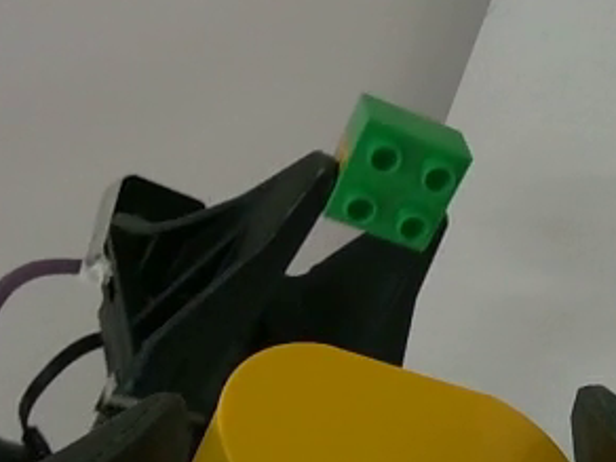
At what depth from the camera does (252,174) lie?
765mm

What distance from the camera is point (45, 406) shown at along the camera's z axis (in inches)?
28.15

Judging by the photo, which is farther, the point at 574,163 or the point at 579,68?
the point at 579,68

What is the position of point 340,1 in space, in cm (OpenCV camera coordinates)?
(3.2, -21.2, 79.4)

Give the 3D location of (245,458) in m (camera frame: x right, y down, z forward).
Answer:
(-0.008, 0.029, 0.106)

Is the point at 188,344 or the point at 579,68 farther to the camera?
the point at 579,68

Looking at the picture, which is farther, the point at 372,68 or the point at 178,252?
the point at 372,68

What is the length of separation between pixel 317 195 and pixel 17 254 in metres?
0.527

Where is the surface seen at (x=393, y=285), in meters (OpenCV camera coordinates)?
(0.027, 0.017, 0.258)

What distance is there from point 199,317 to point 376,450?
0.138 m

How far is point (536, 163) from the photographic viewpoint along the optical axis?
561 millimetres

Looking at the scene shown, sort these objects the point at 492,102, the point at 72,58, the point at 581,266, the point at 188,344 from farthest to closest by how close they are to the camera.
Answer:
the point at 72,58 → the point at 492,102 → the point at 581,266 → the point at 188,344

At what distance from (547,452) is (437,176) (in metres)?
0.110

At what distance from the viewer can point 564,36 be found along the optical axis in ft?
1.963

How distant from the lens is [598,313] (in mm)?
433

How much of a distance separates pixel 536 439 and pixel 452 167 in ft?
0.343

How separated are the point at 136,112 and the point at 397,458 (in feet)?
2.144

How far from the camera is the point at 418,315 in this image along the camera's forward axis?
638 mm

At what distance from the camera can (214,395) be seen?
0.256 metres

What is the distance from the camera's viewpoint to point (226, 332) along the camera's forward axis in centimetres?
24.9

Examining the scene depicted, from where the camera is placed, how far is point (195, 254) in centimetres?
28.5

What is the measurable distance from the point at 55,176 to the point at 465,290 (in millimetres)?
352

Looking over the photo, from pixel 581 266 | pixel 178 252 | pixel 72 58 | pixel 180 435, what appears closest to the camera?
pixel 180 435
